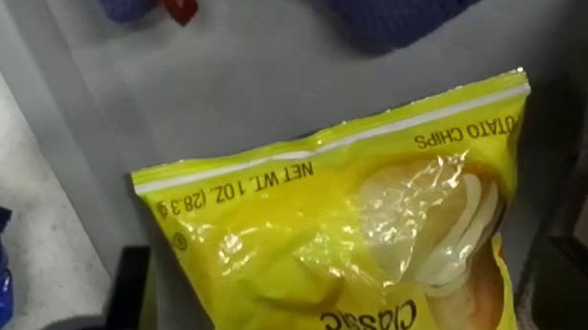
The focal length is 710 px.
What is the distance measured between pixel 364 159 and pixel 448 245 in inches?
1.45

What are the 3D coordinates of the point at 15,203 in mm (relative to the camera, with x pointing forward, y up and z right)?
(252, -14, -103)

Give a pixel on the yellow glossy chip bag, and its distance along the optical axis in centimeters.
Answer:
(352, 264), 21.9 centimeters

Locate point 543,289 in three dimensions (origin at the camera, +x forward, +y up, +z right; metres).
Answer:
(0.162, -0.028, 0.054)

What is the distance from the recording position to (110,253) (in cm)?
24.2

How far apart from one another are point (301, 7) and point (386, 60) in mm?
34

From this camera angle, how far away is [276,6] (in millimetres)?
232

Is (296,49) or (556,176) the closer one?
(296,49)

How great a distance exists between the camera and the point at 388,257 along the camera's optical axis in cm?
22.0

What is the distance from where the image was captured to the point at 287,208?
226mm

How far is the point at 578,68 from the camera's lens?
24.8cm

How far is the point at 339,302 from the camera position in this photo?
21.8cm

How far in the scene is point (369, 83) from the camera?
0.801 ft

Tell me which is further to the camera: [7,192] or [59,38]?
[7,192]

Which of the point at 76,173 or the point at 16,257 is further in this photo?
the point at 16,257

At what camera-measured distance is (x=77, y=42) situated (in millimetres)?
230

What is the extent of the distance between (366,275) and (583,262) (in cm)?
7.8
